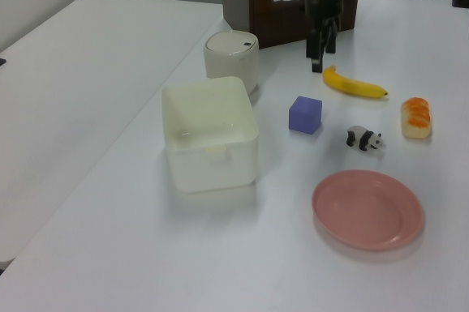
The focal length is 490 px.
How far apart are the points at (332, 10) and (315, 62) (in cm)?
11.3
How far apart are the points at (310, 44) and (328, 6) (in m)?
0.079
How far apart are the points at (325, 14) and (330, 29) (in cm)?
4.2
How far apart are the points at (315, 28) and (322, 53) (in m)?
0.054
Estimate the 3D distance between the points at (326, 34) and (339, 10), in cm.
5.3
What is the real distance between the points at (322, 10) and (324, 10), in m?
0.005
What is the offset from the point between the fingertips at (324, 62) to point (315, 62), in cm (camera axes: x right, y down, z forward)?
-3.2, 0.6, -5.2
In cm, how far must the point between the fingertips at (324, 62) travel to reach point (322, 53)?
6.9
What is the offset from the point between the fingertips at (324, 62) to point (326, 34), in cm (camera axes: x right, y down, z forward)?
-1.2, -5.0, -6.9
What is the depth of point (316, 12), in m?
0.978
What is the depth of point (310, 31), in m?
0.976
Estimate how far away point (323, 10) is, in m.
0.970
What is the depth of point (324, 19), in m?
0.979
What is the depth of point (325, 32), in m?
1.005
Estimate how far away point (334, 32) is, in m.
1.056
